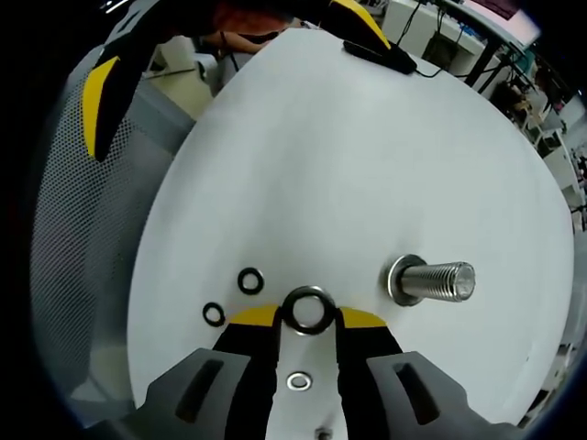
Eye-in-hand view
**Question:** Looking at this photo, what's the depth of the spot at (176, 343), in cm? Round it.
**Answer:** 11

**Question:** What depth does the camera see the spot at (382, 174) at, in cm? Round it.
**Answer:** 14

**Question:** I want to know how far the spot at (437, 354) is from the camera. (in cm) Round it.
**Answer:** 11

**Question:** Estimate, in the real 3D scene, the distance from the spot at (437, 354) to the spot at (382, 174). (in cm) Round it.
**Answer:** 16

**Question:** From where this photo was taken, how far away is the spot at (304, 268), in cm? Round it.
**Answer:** 13

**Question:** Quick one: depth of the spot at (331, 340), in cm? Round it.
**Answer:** 12

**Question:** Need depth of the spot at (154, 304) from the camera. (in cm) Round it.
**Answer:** 12

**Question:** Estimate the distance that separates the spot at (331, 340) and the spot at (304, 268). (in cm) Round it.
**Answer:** 6

